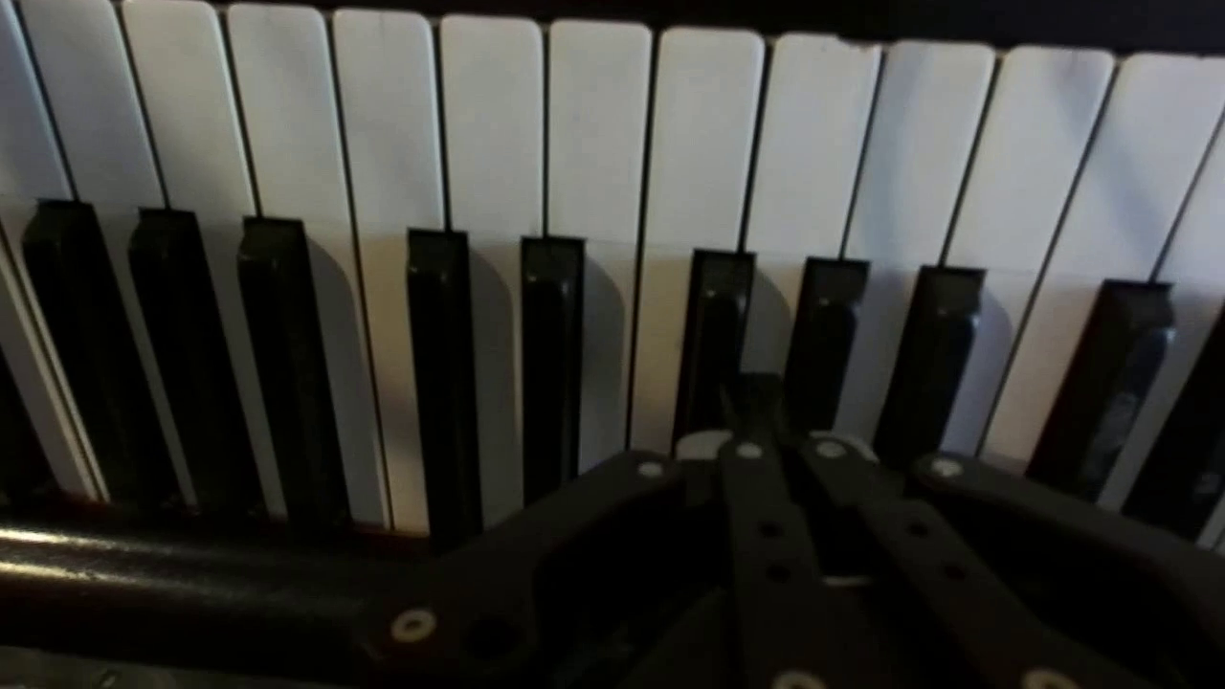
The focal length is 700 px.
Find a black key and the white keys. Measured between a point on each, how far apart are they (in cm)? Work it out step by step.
Black key: at (717, 315), depth ≈ 16.7 cm
White keys: at (702, 135), depth ≈ 15.6 cm
Gap across the image ≈ 4.0 cm
Depth gap = 16.7 − 15.6 = 1.1 cm
Straight-line distance = √(gap across the image² + depth gap²) = √(4.0² + 1.1²) = 4.1 cm
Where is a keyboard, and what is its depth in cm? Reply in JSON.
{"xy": [594, 189], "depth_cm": 16.4}
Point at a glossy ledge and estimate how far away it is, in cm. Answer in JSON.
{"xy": [173, 573], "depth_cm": 20.1}
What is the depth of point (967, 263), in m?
0.165
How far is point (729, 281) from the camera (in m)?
0.166
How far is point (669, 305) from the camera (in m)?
0.176
